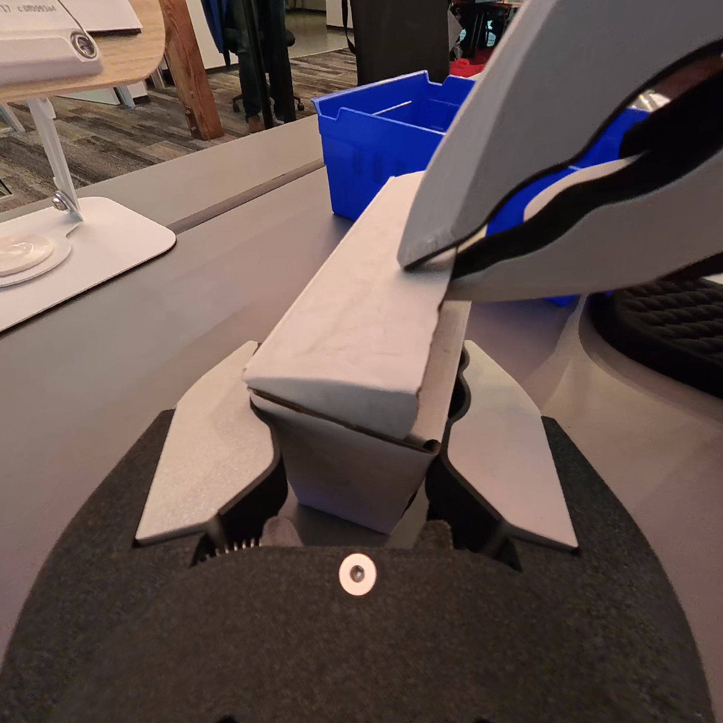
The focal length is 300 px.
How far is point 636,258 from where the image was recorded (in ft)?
0.23

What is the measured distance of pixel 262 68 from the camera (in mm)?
1504

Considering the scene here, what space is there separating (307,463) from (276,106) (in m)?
3.15

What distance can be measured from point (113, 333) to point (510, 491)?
274 mm

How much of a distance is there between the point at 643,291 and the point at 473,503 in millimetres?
300

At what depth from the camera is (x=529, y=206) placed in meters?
0.12

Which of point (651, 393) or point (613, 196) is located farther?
point (651, 393)

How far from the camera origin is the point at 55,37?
0.560 ft

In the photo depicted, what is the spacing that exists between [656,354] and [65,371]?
41.5cm

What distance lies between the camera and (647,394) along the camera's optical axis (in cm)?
21.3

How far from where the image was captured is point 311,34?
4.79 metres

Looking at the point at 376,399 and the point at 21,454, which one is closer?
the point at 376,399

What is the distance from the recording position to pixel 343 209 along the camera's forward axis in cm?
34.1

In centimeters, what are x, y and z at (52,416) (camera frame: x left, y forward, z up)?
(18.7, 18.3, -3.3)

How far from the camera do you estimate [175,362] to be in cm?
21.3

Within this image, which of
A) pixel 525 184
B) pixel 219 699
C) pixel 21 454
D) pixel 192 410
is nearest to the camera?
pixel 219 699

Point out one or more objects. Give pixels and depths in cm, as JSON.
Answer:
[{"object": "white mailer box", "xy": [352, 332], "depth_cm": 8.1}]

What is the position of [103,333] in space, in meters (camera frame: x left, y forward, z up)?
(0.192, 0.226, 0.021)
